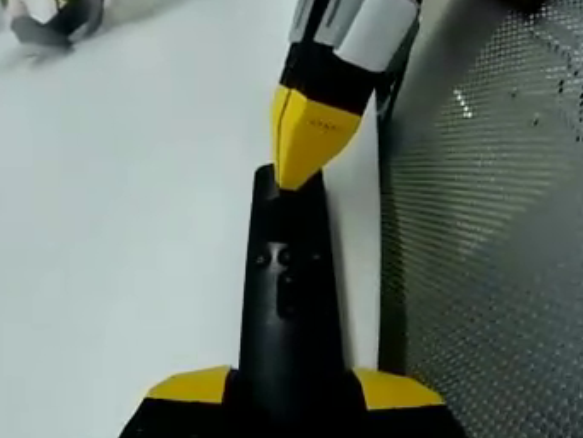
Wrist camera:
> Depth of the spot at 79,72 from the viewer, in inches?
14.0 inches
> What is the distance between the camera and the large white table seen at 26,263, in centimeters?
16.5 centimeters
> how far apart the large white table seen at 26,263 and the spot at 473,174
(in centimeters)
24.3 centimeters
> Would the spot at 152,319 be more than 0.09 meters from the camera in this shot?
Yes
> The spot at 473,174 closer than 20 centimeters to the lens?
Yes
